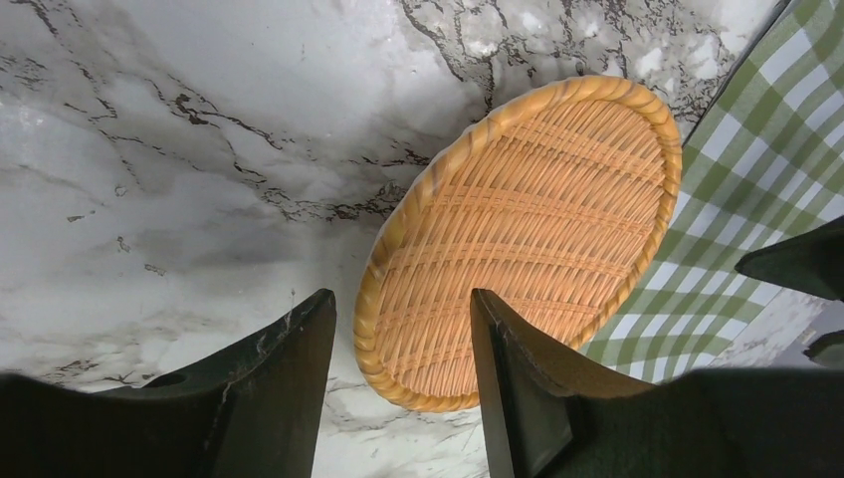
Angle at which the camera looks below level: 46°
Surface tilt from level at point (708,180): 0°
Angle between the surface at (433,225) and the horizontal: 15°
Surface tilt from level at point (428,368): 16°
